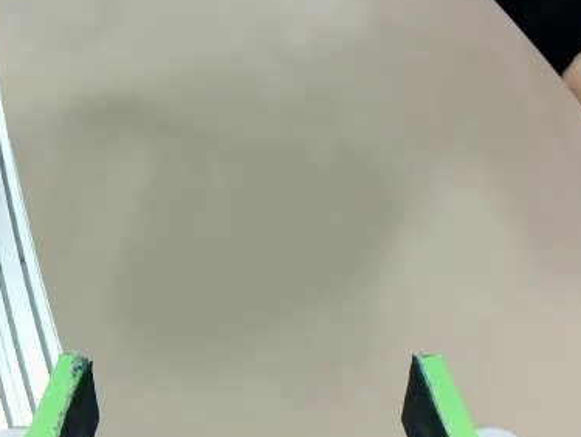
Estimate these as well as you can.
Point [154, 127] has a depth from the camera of 0.51 m.
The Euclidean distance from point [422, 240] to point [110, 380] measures 0.29 m.
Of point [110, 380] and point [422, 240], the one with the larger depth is point [422, 240].
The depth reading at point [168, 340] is 0.42 m.
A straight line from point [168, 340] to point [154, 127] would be 0.21 m long.
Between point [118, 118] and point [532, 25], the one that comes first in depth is point [118, 118].
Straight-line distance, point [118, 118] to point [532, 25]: 0.58 m.
